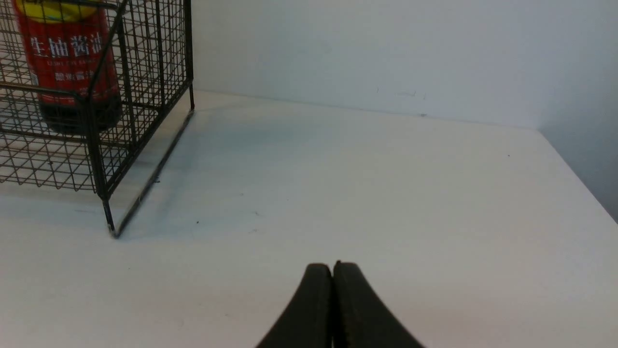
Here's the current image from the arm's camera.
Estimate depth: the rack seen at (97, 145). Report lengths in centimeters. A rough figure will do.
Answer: About 29 cm from the camera.
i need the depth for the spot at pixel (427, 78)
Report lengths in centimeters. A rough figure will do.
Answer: About 55 cm from the camera.
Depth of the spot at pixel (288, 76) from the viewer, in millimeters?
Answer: Around 558 mm.
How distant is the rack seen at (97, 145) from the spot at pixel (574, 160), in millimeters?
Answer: 591 mm
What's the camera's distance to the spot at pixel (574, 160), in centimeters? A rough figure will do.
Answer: Looks like 61 cm.
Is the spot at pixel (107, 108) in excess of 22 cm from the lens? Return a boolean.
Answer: True
